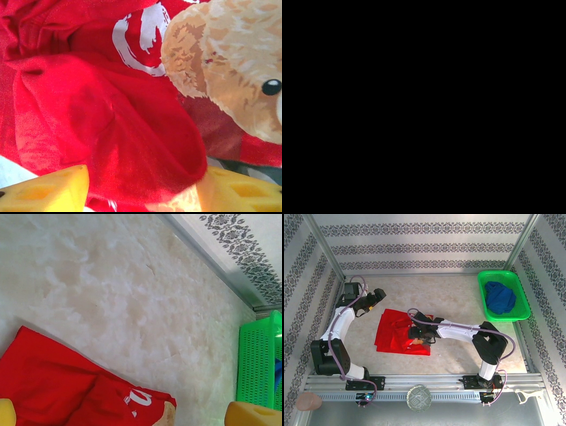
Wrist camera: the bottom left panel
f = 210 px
Q1. Which direction, left or right, aligns the end effector with the shirt located at (57, 397)?
A1. Left

Q2. By how much should the gripper move forward to bring its tips level with the shirt located at (57, 397)? No need to be exact.
A2. 12 centimetres

